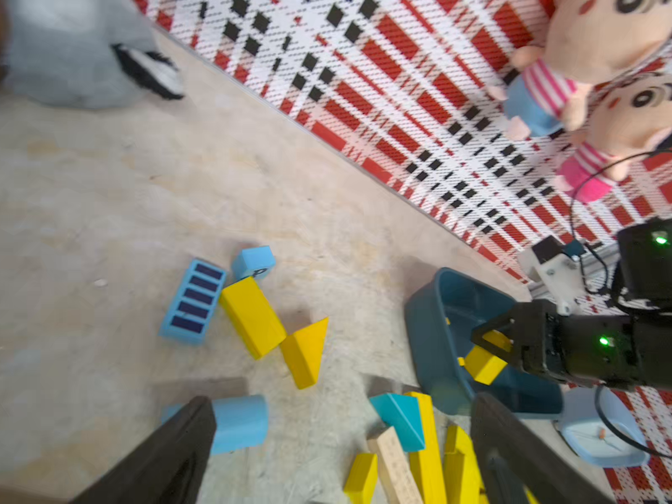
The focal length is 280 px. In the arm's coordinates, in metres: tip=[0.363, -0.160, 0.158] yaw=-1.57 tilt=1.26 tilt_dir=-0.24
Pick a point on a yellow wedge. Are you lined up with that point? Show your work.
Yellow wedge: at (305, 353)
Spot straight below the gripper: (219, 454)
Error right in the picture: about 0.050 m
Error up in the picture: about 0.067 m
Picture right, in the arm's axes = (cos(yaw), sin(yaw)) = (cos(-1.57), sin(-1.57)) = (0.001, -1.000)
Picture up, in the arm's axes = (-sin(yaw), cos(yaw)) = (1.000, 0.001)
Move = error right * picture right + error up * picture up = 0.050 * (0.001, -1.000) + 0.067 * (1.000, 0.001) = (0.067, -0.050) m
Target = tip + move = (0.363, -0.160) + (0.067, -0.050) = (0.430, -0.210) m
Length of the move = sqrt(0.067^2 + (-0.050)^2) = 0.084 m
Lined up (within 0.02 m)? 0.084 >= 0.02, so no
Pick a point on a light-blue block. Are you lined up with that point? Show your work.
Light-blue block: at (238, 423)
Spot straight below the gripper: (219, 454)
Error right in the picture: about 0.006 m
Error up in the picture: about 0.015 m
Picture right, in the arm's axes = (cos(yaw), sin(yaw)) = (cos(-1.57), sin(-1.57)) = (0.001, -1.000)
Picture up, in the arm's axes = (-sin(yaw), cos(yaw)) = (1.000, 0.001)
Move = error right * picture right + error up * picture up = 0.006 * (0.001, -1.000) + 0.015 * (1.000, 0.001) = (0.015, -0.006) m
Target = tip + move = (0.363, -0.160) + (0.015, -0.006) = (0.378, -0.166) m
Length of the move = sqrt(0.015^2 + (-0.006)^2) = 0.016 m
Lined up (within 0.02 m)? 0.016 < 0.02, so yes
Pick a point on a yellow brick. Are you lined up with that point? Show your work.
Yellow brick: at (251, 322)
Spot straight below the gripper: (219, 454)
Error right in the picture: about 0.004 m
Error up in the picture: about 0.085 m
Picture right, in the arm's axes = (cos(yaw), sin(yaw)) = (cos(-1.57), sin(-1.57)) = (0.001, -1.000)
Picture up, in the arm's axes = (-sin(yaw), cos(yaw)) = (1.000, 0.001)
Move = error right * picture right + error up * picture up = 0.004 * (0.001, -1.000) + 0.085 * (1.000, 0.001) = (0.085, -0.004) m
Target = tip + move = (0.363, -0.160) + (0.085, -0.004) = (0.448, -0.164) m
Length of the move = sqrt(0.085^2 + (-0.004)^2) = 0.085 m
Lined up (within 0.02 m)? 0.085 >= 0.02, so no
